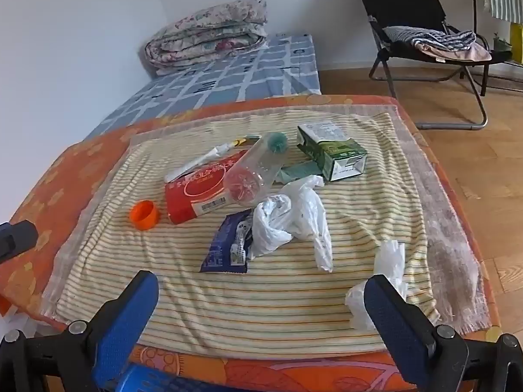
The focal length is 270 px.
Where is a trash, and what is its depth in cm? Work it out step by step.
Pixel: (294, 212)
Opposite edges: (253, 218), (326, 223)
Apparent size = √((326 − 253)² + (223 − 218)²) = 73 px
Actual size ≈ 8.5 cm
Depth = focal length × actual size / apparent size = 270 × 8.5 / 73 = 31.4 cm
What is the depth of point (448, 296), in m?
0.226
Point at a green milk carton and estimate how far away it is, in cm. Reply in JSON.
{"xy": [337, 154], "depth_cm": 35.1}
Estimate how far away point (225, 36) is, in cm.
128.7
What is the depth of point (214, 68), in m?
1.225
